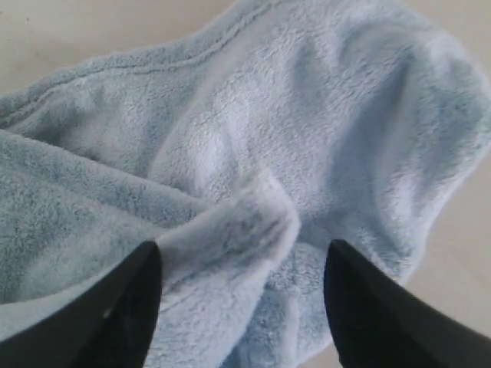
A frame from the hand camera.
Prompt: The towel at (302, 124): lateral and vertical shift needed to align the TCP?
A: left by 0.03 m; down by 0.02 m
B: right by 0.03 m; down by 0.02 m
C: left by 0.03 m; up by 0.02 m
D: right by 0.03 m; up by 0.02 m
Response: D: right by 0.03 m; up by 0.02 m

Prompt: would 0.047 m of forward travel leave the gripper short of the towel
A: No
B: Yes
Response: B: Yes

